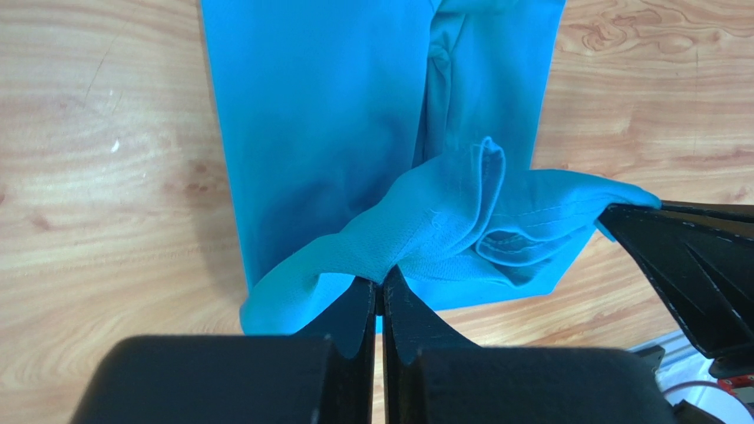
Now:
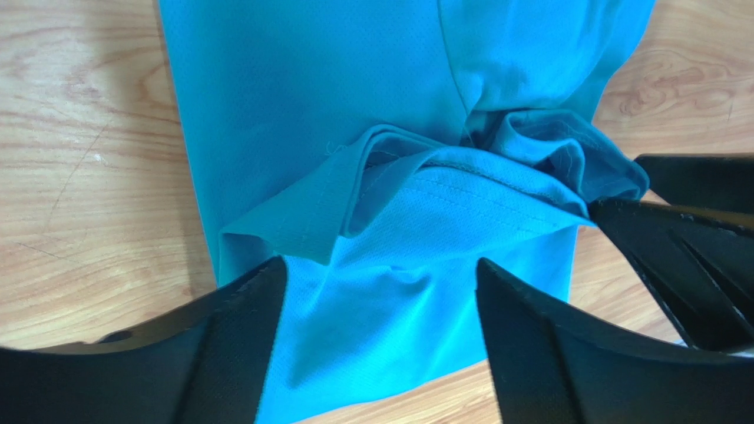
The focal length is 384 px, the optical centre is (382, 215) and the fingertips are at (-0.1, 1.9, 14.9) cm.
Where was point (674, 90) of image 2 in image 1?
[634, 30]
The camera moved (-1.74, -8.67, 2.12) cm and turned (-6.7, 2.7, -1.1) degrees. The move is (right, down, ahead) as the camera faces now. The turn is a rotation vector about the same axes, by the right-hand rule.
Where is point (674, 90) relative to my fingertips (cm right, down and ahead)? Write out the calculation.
Match in image 1: (634, 30)
Lens distortion: small
With the camera's turn undone = (634, 30) rotated by (6.7, -2.7, 1.1) degrees = (628, -17)
Parallax in y = -17 - 90 = -107 px
Pixels from centre = -17 - 215 = -232 px
Depth = (focal length · move down - pixels from centre · move ahead) / parallax = (384 · (-8.67) - (-232) · 2.12) / (-107) = (-3329.28 - (-491.84)) / (-107) = -2837.44 / (-107) = 26.5 cm
Right of the camera ≈ 20.5 cm
Down from the camera ≈ -8.8 cm
From the fingertips = (right, down, depth) - fingertips = (20.5, -8.8, 26.5) - (-0.1, 1.9, 14.9) = (20.6, -10.7, 11.6) cm
Would the fingertips close on that exact spot? no
